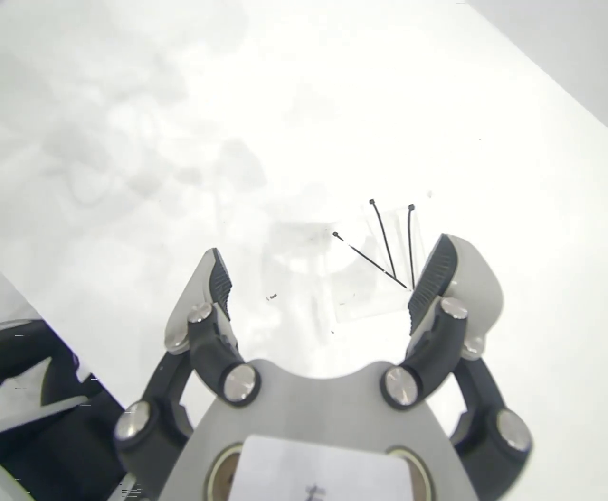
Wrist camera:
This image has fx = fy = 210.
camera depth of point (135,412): 61 mm
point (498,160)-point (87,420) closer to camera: point (498,160)
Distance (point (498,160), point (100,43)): 468 mm
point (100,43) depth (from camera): 241 mm
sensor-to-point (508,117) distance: 230 mm
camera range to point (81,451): 359 mm
